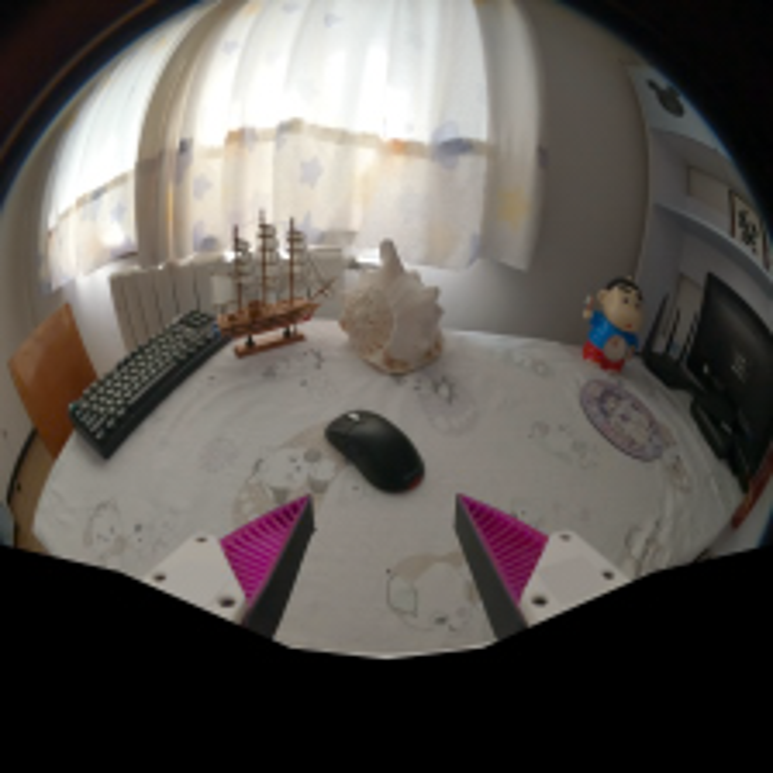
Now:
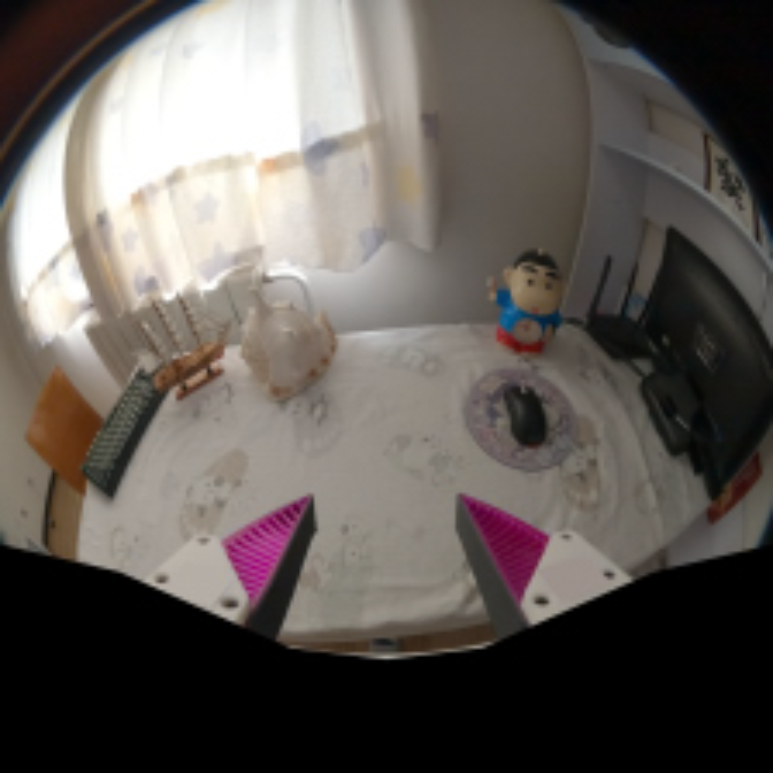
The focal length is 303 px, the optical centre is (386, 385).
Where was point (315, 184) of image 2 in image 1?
[442, 177]
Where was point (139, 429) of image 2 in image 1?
[174, 379]
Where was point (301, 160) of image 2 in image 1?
[429, 153]
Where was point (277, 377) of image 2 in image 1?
[397, 346]
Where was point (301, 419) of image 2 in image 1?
[427, 396]
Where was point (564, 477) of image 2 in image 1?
[666, 467]
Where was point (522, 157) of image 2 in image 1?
[596, 204]
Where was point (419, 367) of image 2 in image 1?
[530, 367]
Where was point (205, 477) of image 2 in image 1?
[287, 450]
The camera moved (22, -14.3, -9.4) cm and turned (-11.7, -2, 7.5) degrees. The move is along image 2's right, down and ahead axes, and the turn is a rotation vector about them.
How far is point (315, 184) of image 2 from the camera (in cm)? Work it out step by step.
Same point in image 1: (442, 177)
Lens distortion: too large to triangulate
Depth by eye ≈ 52.4 cm
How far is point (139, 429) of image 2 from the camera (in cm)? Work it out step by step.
Same point in image 1: (174, 379)
Lens distortion: too large to triangulate
Depth by eye ≈ 47.8 cm
